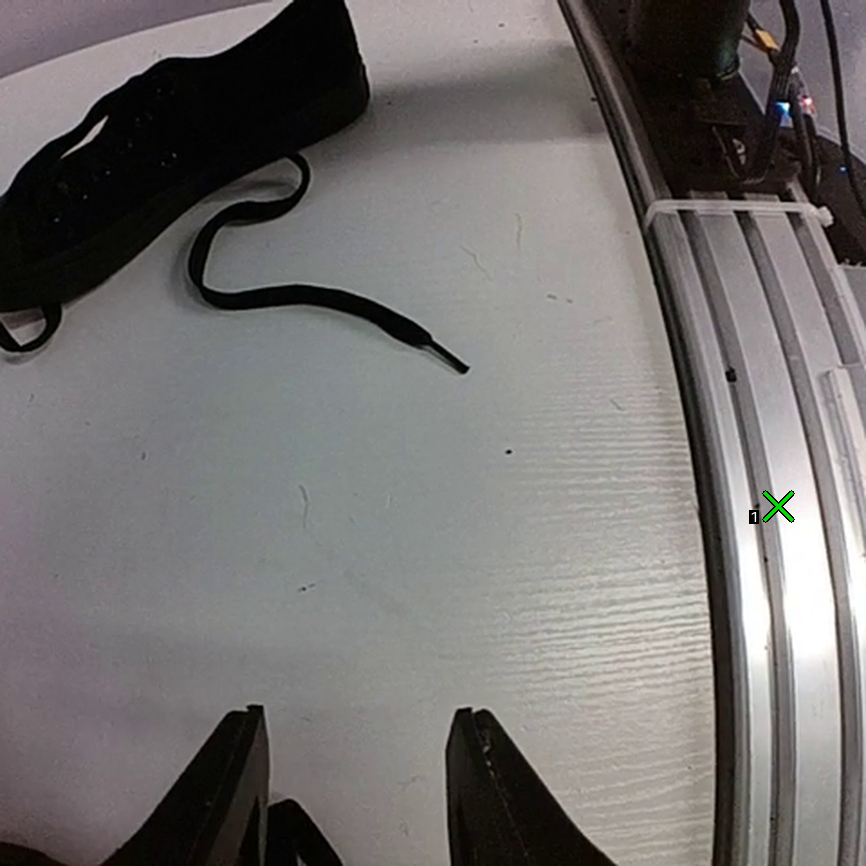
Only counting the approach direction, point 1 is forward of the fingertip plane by 96mm.
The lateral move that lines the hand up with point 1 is 150mm to the right.
